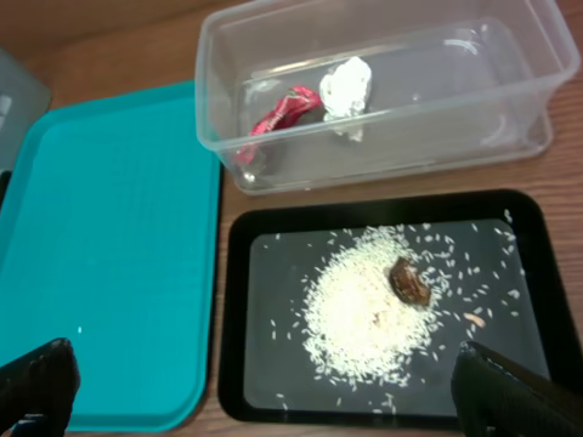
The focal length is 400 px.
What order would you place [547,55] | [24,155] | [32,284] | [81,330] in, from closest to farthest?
[547,55], [81,330], [32,284], [24,155]

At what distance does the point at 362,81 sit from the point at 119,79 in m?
0.372

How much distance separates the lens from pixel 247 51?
47.2 centimetres

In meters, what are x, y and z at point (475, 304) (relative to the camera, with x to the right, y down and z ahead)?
(0.157, 0.073, 0.349)

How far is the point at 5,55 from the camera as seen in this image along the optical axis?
51.4 centimetres

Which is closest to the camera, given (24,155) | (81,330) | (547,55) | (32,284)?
(547,55)

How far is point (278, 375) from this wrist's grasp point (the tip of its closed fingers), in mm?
281

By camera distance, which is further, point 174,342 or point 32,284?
point 32,284

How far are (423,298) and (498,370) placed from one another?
10.89 inches

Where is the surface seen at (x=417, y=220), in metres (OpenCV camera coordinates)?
(0.119, 0.002, 0.386)

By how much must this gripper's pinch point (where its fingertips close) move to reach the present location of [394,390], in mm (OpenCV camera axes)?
(92, 108, 238)

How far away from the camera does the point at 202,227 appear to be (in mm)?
434

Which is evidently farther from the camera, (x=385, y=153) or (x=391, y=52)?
(x=391, y=52)

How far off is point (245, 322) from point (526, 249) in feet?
0.853

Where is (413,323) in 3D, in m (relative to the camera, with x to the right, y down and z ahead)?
(0.105, 0.091, 0.350)

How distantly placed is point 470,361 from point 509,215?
1.045 feet

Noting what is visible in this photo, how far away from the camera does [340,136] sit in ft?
1.167

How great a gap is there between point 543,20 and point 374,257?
0.248 metres

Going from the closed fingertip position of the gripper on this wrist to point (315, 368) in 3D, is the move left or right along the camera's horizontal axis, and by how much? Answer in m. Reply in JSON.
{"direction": "right", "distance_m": 0.028}

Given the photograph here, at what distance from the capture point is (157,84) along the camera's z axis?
0.554 meters

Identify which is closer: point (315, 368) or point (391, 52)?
point (315, 368)

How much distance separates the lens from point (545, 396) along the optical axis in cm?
7.0

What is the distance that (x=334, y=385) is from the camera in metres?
0.342

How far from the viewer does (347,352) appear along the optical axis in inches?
13.78

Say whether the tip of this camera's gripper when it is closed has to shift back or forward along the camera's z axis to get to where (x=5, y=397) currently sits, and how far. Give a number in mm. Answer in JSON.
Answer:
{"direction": "back", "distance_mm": 28}

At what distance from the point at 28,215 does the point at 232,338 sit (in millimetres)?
339

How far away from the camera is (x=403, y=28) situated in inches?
18.45
